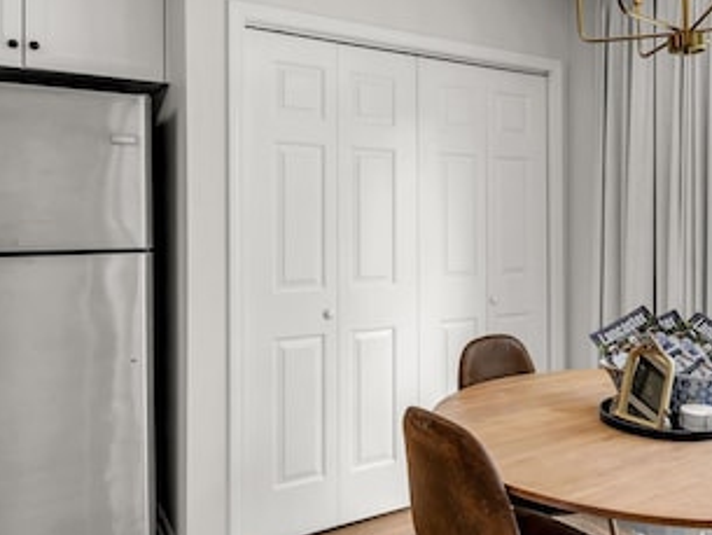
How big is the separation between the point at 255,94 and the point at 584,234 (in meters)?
1.80

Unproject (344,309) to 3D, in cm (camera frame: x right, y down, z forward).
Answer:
(-3, 17, 321)

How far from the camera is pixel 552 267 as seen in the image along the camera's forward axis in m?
3.66

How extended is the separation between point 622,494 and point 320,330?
74.4 inches

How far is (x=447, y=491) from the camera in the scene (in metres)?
1.60

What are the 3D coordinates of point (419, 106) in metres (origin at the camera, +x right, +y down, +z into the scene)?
(0.30, -0.76, 3.28)

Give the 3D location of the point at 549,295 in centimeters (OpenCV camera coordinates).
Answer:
(104, 15, 368)

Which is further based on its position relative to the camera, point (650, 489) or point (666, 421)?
point (666, 421)

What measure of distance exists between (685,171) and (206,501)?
2.34 metres

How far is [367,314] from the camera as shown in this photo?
3.26 metres

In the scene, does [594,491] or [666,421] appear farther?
[666,421]

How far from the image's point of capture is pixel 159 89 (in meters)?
3.11

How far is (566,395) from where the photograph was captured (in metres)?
2.15

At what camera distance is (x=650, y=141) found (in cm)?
306

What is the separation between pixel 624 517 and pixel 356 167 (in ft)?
6.93

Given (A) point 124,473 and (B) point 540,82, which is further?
(B) point 540,82

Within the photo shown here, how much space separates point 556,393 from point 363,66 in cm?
171

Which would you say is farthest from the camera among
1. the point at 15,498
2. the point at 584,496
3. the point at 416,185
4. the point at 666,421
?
the point at 416,185

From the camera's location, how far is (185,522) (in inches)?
116

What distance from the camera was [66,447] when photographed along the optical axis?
286cm

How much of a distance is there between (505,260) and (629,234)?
655 mm

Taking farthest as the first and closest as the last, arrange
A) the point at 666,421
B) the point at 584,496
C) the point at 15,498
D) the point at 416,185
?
1. the point at 416,185
2. the point at 15,498
3. the point at 666,421
4. the point at 584,496

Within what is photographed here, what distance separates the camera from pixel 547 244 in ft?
11.9
